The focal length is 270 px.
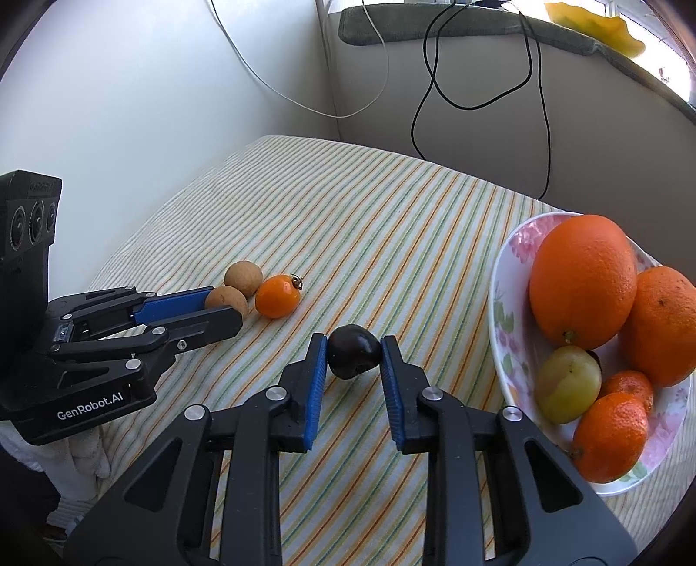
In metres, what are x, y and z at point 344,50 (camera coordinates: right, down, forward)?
(-0.010, -0.414, 0.364)

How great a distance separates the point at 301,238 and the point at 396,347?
0.126 m

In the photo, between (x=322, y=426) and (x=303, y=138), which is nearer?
(x=322, y=426)

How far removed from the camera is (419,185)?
22.1cm

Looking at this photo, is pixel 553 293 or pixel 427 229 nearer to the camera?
pixel 553 293

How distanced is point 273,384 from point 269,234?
0.125m

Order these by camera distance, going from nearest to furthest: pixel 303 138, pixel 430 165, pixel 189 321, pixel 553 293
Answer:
pixel 553 293 < pixel 189 321 < pixel 430 165 < pixel 303 138

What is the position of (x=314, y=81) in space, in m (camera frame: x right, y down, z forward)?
(-0.068, -0.370, 0.409)

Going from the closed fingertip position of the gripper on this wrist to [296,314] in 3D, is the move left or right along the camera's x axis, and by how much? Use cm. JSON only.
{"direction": "left", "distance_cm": 3.4}

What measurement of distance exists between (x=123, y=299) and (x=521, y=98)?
0.503 m

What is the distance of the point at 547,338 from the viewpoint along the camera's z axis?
114mm

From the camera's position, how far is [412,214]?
0.200 m

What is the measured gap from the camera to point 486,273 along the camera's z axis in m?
0.159

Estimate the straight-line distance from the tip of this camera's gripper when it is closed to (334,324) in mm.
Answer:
28

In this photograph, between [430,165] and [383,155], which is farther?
[383,155]

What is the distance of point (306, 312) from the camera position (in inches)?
6.34

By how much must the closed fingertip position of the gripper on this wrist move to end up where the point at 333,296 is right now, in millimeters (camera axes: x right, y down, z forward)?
(-11, -24, 36)

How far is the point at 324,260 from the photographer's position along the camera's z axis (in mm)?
185

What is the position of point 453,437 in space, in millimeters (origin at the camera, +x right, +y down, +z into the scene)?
(28, 43, 58)

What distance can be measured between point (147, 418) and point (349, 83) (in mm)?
564

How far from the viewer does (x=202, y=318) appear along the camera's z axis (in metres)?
0.122

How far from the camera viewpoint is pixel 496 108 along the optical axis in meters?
0.307

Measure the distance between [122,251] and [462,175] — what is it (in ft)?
1.287

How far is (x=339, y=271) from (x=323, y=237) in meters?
0.037

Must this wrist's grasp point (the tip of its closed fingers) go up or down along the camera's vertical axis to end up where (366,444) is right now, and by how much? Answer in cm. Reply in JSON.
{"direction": "down", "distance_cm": 4.3}

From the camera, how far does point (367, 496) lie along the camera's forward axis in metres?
0.091

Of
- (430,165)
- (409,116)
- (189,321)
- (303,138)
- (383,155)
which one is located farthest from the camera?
(409,116)
